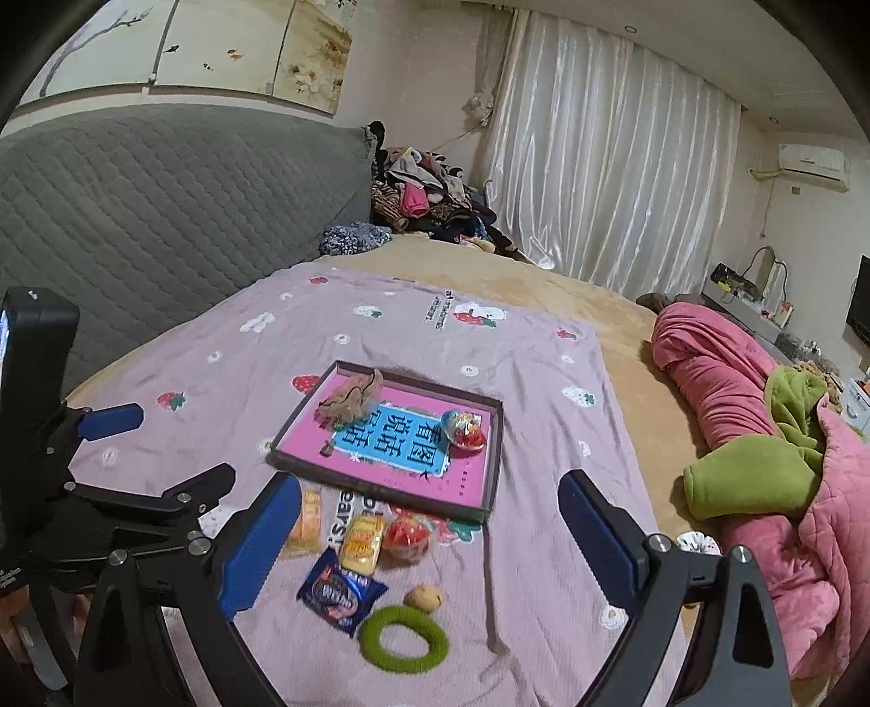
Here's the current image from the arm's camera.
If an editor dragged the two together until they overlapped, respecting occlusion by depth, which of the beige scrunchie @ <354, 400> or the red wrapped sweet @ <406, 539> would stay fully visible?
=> the red wrapped sweet
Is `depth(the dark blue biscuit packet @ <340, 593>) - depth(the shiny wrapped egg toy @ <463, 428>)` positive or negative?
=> negative
